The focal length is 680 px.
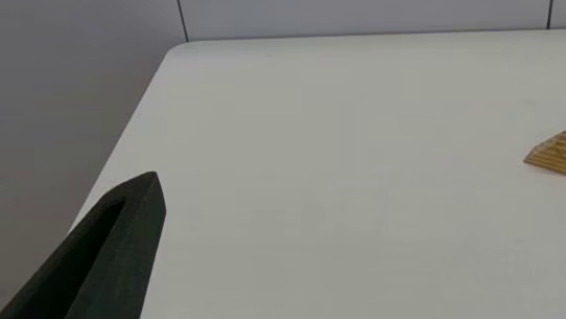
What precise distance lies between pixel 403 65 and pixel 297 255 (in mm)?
285

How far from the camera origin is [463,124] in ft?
1.891

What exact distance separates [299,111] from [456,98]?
0.476ft

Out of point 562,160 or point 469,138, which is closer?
point 562,160

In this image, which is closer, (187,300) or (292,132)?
(187,300)

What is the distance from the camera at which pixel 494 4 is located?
2.301 ft

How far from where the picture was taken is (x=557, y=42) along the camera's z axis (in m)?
0.682

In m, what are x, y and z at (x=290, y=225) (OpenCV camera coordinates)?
(0.007, 0.048, 0.495)

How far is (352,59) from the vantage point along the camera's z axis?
27.32 inches

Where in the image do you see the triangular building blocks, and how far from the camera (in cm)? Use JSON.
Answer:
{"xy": [559, 156], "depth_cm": 52.2}

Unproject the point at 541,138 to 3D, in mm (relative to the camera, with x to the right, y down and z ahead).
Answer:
(219, -18, 549)

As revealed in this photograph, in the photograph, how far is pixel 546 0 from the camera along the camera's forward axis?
2.268 ft

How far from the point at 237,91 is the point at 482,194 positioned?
269mm

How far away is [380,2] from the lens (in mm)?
715

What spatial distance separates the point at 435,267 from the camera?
442mm

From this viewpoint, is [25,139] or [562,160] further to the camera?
[25,139]

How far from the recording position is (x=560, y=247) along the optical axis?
0.442 meters

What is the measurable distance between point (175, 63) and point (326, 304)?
378 millimetres
